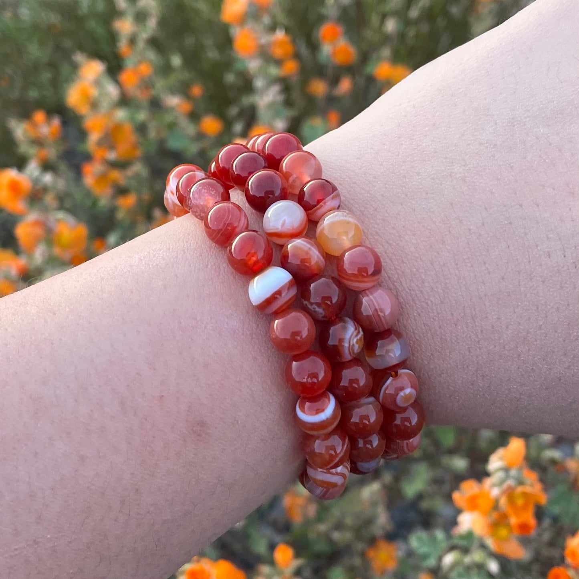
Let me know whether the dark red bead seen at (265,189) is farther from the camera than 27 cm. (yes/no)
No
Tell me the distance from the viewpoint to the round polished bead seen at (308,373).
It's about 14.3 cm away.
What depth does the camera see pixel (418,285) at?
15.4 cm, roughly.
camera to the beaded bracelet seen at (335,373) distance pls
Looks like 14.9 cm.
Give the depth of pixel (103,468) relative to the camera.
Roughly 13.9 cm from the viewpoint.
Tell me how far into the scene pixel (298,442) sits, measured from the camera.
The camera is 15.1 cm from pixel (298,442).
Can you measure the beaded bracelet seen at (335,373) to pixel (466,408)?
It comes to 2.7 cm.
